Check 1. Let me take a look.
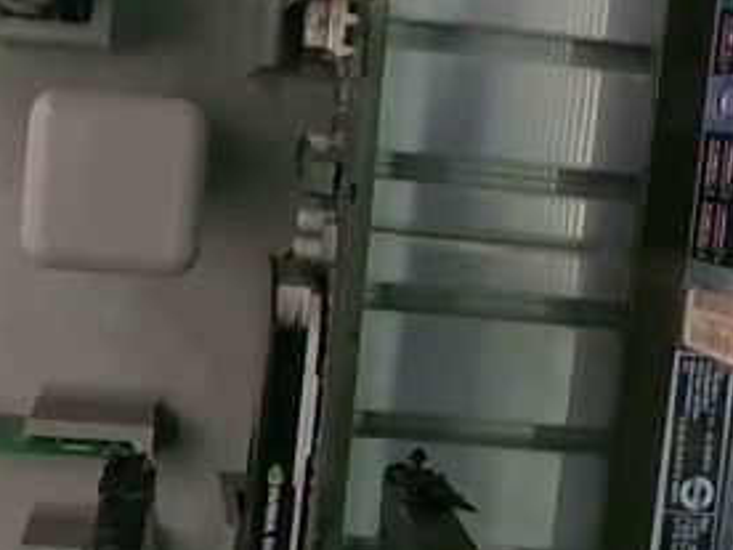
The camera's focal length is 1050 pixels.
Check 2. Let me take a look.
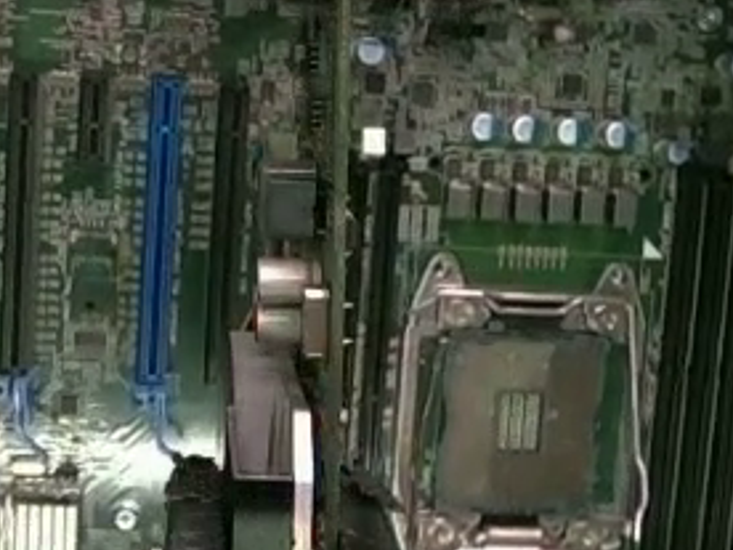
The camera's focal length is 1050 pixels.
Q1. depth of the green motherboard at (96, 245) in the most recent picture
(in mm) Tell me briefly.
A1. Close to 308 millimetres.

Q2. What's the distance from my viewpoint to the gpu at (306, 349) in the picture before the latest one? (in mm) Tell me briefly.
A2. About 240 millimetres from the camera.

